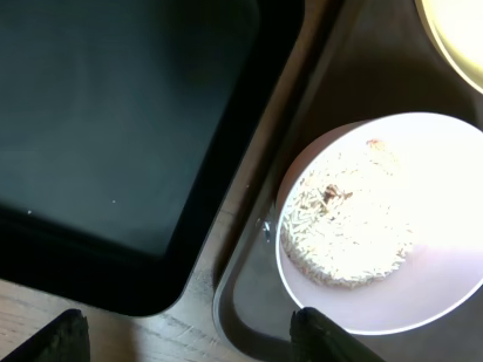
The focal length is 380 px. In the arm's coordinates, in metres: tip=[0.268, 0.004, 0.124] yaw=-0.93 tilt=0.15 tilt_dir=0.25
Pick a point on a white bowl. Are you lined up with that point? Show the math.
White bowl: pixel (463, 191)
Where the gripper would land: (171, 180)
Offset right in the image ≈ 0.160 m
Offset up in the image ≈ 0.000 m
Image right, in the arm's axes = (cos(yaw), sin(yaw)) = (cos(-0.93), sin(-0.93)) = (0.598, -0.802)
Image up, in the arm's axes = (-sin(yaw), cos(yaw)) = (0.802, 0.598)
Move = offset right × image right + offset up × image up = 0.160 × (0.598, -0.802) + 0.000 × (0.802, 0.598) = (0.096, -0.128) m
Goal = tip + move = (0.268, 0.004) + (0.096, -0.128) = (0.364, -0.124) m
Length of the move = √(0.096² + (-0.128)²) = 0.160 m
Lined up (within 0.02 m)? 0.160 ≥ 0.02, so no
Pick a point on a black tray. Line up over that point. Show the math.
Black tray: pixel (39, 173)
Where the gripper would land: (171, 180)
Offset right in the image ≈ -0.076 m
Offset up in the image ≈ 0.005 m
Image right, in the arm's axes = (cos(yaw), sin(yaw)) = (cos(-0.93), sin(-0.93)) = (0.598, -0.802)
Image up, in the arm's axes = (-sin(yaw), cos(yaw)) = (0.802, 0.598)
Move = offset right × image right + offset up × image up = -0.076 × (0.598, -0.802) + 0.005 × (0.802, 0.598) = (-0.041, 0.064) m
Goal = tip + move = (0.268, 0.004) + (-0.041, 0.064) = (0.227, 0.068) m
Length of the move = √((-0.041)² + 0.064²) = 0.076 m
Lined up before the move (within 0.02 m)? 0.076 ≥ 0.02, so no
